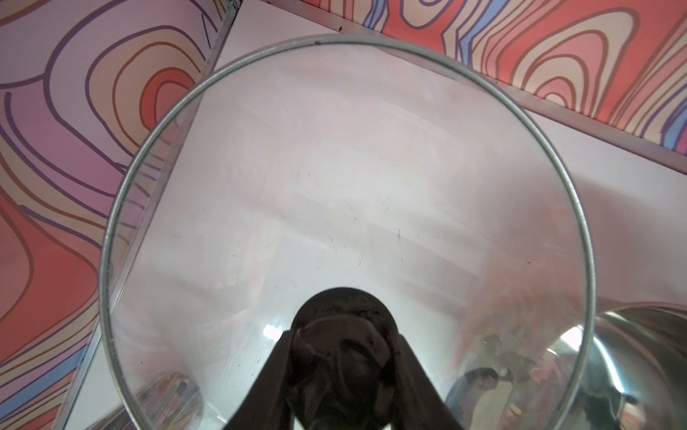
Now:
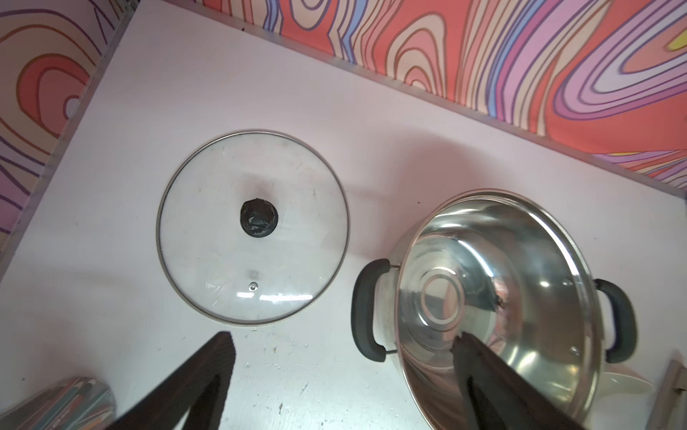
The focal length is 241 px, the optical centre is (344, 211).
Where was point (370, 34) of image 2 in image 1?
[503, 36]
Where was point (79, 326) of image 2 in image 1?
[178, 326]
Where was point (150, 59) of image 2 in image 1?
[247, 70]
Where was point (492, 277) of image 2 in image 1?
[615, 377]
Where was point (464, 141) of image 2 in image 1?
[612, 185]
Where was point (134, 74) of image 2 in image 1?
[231, 87]
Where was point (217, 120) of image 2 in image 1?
[304, 140]
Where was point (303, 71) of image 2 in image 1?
[404, 81]
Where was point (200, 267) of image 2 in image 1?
[276, 294]
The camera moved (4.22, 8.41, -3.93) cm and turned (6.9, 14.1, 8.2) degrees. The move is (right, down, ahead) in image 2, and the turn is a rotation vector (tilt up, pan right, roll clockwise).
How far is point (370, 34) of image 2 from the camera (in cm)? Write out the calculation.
Match in image 1: (503, 36)
Lens distortion: small, but non-square pixels can throw off triangulation
Depth by eye ~ 37.5 cm
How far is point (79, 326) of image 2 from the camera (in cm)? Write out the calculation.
Match in image 1: (178, 326)
Lens distortion: small, but non-square pixels can throw off triangulation
Depth by eye ~ 26.8 cm
